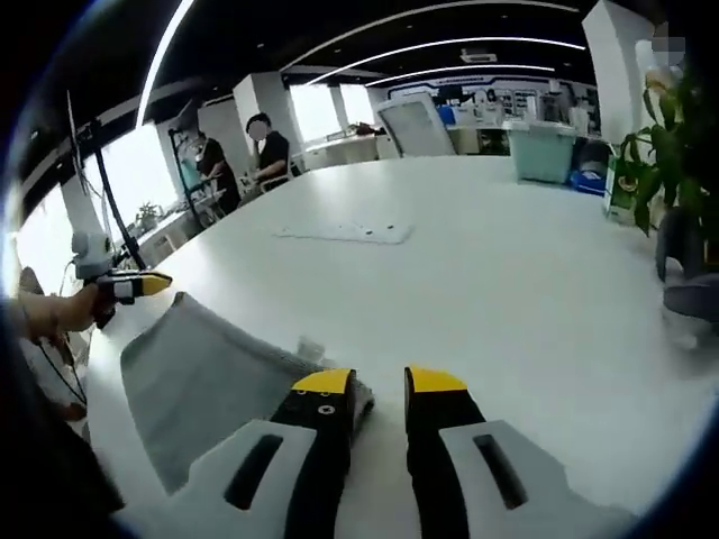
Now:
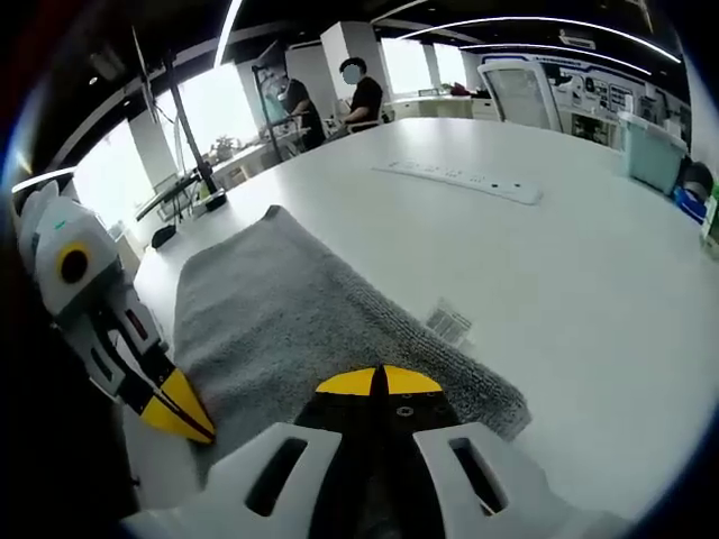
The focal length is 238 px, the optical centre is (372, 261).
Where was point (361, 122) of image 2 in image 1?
[271, 179]
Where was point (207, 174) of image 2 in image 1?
[134, 250]
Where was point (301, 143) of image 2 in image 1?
[218, 206]
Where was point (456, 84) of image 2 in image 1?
[361, 124]
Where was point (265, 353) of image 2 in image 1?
[195, 403]
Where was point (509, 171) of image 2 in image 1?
[389, 212]
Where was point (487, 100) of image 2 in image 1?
[388, 136]
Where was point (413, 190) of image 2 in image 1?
[299, 251]
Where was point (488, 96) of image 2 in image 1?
[386, 133]
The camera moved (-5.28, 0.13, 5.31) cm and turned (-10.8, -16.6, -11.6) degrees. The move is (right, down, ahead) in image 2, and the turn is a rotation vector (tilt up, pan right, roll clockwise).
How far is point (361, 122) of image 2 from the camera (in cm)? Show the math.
Match in image 1: (271, 179)
Lens distortion: too large to triangulate
Depth ≈ 190.5 cm
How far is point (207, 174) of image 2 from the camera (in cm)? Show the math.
Match in image 1: (134, 250)
Lens distortion: too large to triangulate
Depth ≈ 75.5 cm
